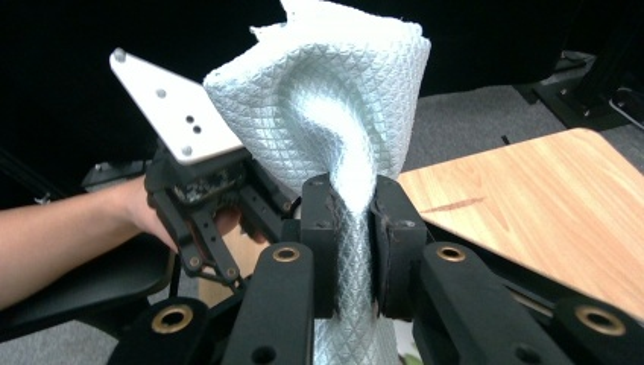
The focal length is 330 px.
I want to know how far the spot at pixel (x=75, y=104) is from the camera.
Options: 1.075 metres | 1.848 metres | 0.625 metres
1.075 metres

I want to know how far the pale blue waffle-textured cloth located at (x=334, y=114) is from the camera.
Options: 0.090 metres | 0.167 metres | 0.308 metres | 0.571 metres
0.090 metres

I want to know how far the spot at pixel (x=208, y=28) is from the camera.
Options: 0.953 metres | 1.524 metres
0.953 metres

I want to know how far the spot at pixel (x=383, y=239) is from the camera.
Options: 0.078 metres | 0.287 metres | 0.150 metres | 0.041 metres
0.078 metres

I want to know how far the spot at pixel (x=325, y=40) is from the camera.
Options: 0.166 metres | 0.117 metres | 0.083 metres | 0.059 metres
0.083 metres

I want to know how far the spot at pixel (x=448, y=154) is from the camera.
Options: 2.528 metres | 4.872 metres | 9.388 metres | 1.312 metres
1.312 metres

